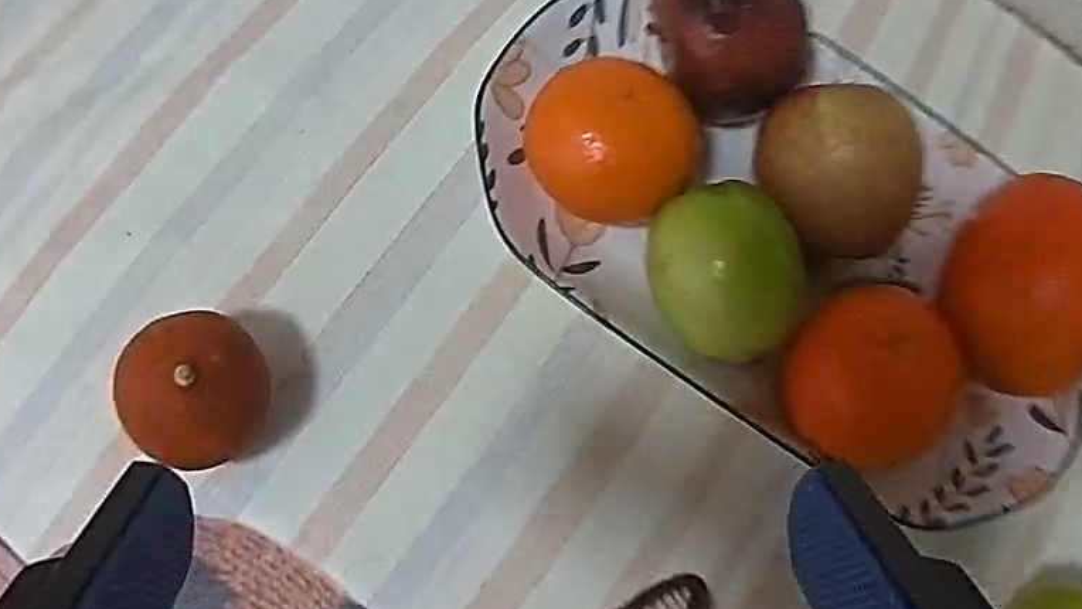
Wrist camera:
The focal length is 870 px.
> To drag the green apple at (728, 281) away from the dull brown-orange fruit at (193, 377), should I pull it rightward in the picture?
Yes.
> If a robot asked for the item further right, in the camera's view, chose wrongly, which did it take, the green apple or the dull brown-orange fruit at (193, 377)?
The dull brown-orange fruit.
> With y measured downward from the top of the image, whose center has the lower y number, the green apple or the dull brown-orange fruit at (193, 377)?
The green apple.
